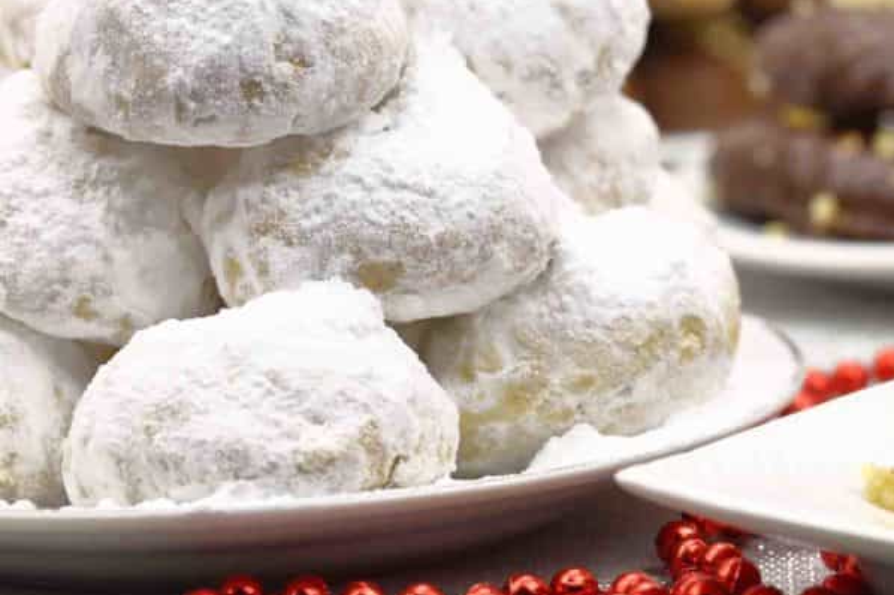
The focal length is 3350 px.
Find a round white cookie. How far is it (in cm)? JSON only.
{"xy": [263, 405], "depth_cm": 46.1}
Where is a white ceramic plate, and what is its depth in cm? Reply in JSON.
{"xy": [891, 257], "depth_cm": 68.0}
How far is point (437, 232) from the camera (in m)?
0.478
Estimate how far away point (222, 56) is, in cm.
47.0
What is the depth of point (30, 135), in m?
0.485
